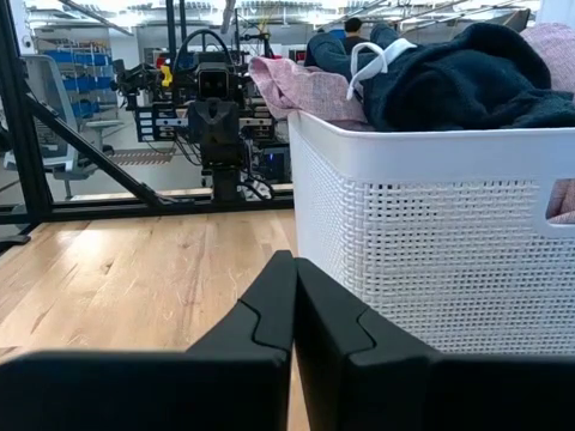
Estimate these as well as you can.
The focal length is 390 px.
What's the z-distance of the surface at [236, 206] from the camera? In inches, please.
That's 29.3in.

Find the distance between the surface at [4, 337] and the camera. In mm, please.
Looks like 375mm.

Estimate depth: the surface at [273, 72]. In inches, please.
Roughly 14.0in.

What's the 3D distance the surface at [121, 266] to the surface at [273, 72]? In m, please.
Looks like 0.345m.

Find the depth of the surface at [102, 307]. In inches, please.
Estimated at 17.0in.

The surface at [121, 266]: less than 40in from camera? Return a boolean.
True

